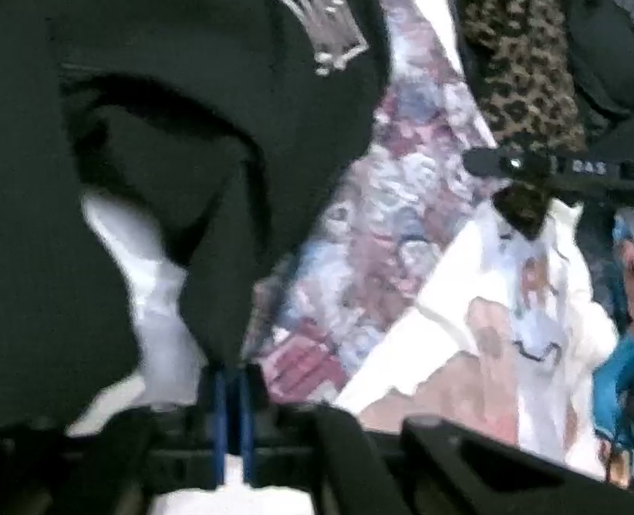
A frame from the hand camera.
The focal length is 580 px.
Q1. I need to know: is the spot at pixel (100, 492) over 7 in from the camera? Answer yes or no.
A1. no

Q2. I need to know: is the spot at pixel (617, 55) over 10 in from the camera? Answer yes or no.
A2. yes

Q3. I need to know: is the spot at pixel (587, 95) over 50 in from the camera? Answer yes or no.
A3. no

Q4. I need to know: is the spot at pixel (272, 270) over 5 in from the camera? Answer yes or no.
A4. yes

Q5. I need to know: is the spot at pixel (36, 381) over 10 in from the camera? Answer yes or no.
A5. no

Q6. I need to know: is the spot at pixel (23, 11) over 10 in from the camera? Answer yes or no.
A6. no

